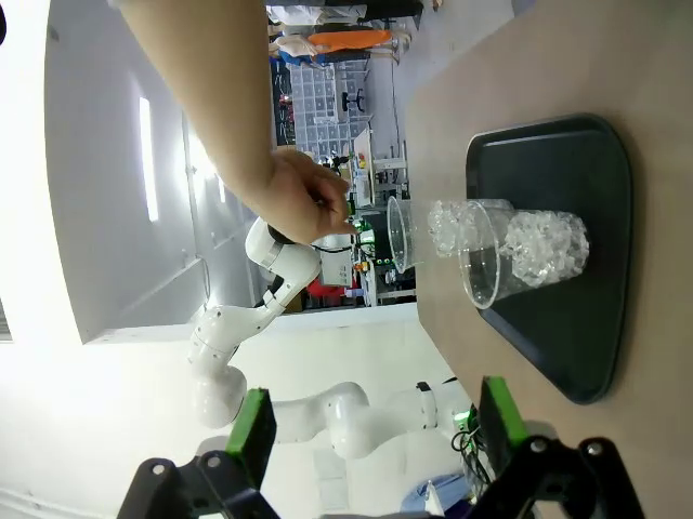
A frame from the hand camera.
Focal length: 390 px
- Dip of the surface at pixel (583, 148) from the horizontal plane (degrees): 1
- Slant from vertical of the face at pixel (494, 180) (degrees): 90
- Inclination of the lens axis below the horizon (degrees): 4
